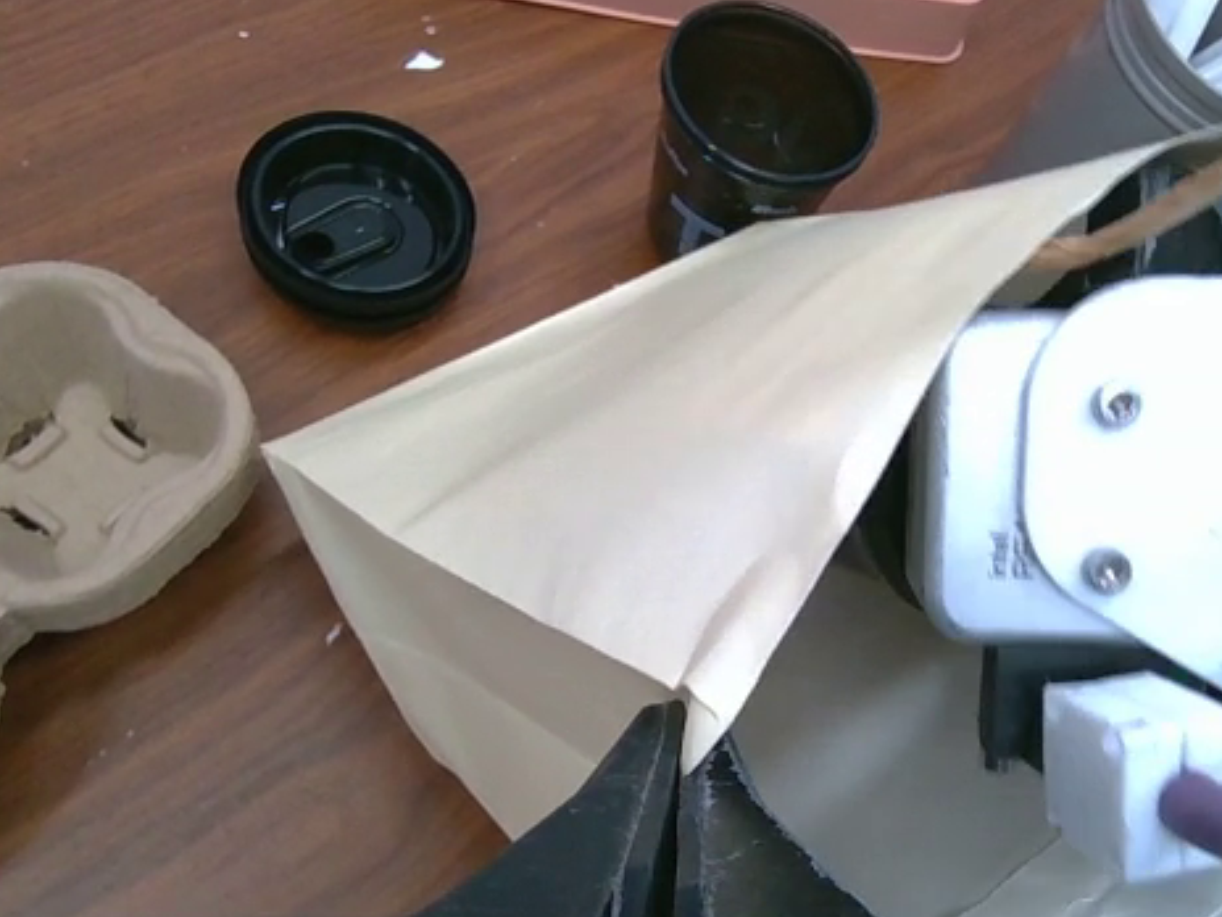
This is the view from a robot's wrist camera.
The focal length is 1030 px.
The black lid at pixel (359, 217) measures nine centimetres across.
